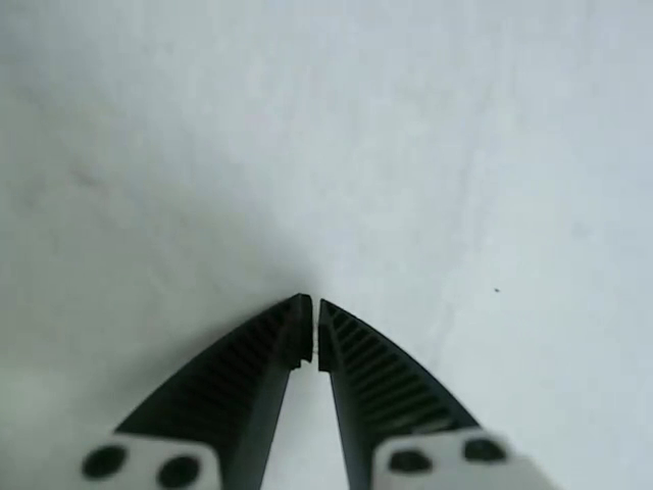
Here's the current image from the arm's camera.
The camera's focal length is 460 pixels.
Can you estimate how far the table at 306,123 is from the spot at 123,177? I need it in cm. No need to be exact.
5 cm
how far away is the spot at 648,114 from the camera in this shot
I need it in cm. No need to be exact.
14 cm
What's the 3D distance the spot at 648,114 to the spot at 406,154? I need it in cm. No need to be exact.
8 cm
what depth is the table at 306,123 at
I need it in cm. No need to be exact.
12 cm
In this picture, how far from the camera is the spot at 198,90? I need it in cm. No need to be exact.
11 cm
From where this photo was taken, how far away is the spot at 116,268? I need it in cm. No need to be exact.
11 cm
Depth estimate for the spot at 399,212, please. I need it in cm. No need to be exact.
13 cm
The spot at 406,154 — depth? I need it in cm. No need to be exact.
13 cm
